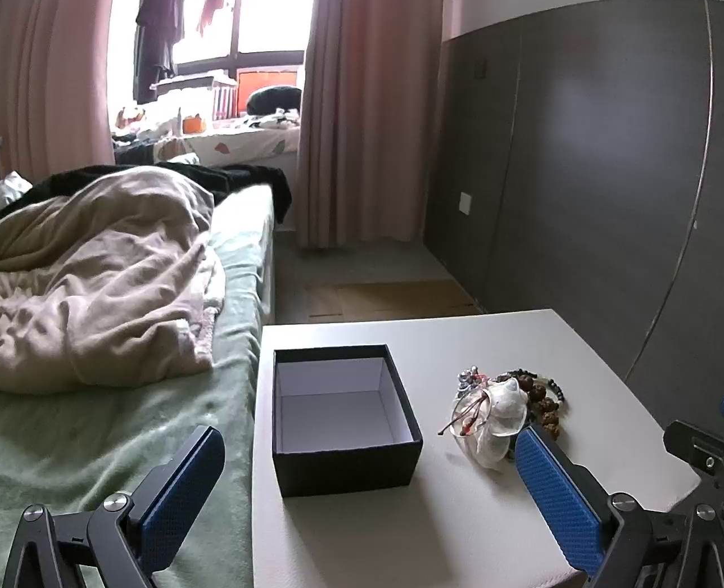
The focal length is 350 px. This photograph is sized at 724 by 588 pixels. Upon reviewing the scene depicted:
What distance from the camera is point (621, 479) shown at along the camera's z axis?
0.22m

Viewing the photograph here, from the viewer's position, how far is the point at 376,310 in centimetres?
130.3

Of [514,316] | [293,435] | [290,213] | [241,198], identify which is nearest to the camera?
[293,435]

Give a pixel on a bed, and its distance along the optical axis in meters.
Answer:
(85, 414), 0.260 meters

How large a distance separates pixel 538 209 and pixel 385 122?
35.17 inches

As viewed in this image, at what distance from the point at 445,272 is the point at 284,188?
0.84 metres

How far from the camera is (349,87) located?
4.521 ft

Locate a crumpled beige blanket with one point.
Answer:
(68, 296)

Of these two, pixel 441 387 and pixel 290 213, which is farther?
pixel 290 213

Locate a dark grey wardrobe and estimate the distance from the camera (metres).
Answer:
[619, 161], 0.625 metres

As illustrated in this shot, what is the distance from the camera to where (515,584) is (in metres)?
0.16

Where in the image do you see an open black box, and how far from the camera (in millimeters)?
(343, 420), 296 millimeters

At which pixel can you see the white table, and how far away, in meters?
[366, 555], 0.186 meters

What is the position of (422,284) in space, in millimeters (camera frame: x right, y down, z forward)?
(269, -45, 1516)

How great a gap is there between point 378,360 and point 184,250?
430mm

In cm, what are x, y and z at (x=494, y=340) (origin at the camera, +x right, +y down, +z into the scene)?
(17.1, 5.8, 42.1)

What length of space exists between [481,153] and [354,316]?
820 millimetres

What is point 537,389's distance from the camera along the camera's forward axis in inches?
12.22

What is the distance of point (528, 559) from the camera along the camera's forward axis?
174mm

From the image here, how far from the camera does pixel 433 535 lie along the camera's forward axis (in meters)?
0.20

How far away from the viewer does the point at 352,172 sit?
1.60 m

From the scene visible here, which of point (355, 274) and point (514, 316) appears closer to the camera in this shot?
point (514, 316)
